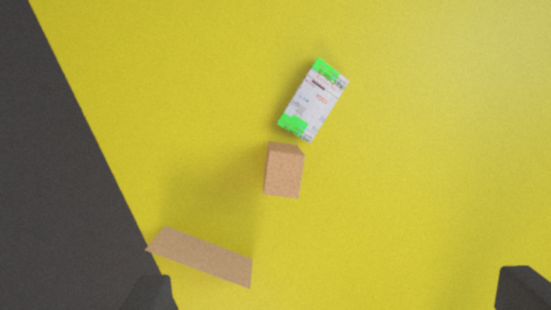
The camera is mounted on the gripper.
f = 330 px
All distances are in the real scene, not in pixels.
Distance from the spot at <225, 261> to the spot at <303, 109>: 0.193 m
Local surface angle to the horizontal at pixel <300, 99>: 24 degrees
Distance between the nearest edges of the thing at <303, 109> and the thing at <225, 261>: 0.159 m
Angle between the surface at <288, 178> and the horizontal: 0 degrees
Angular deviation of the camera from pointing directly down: 8 degrees
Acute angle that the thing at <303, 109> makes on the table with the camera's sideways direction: 58 degrees
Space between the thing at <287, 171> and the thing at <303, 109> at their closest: 0.009 m
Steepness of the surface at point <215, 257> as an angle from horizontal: 90 degrees
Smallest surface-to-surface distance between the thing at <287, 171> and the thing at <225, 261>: 0.102 m
